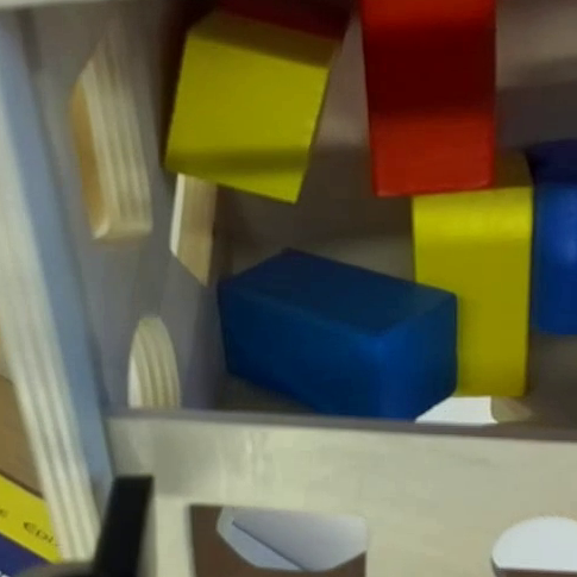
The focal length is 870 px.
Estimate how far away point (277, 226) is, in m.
0.242
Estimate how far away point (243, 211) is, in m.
0.242
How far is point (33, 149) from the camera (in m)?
0.132
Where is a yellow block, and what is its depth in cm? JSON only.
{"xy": [471, 225], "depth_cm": 20.4}
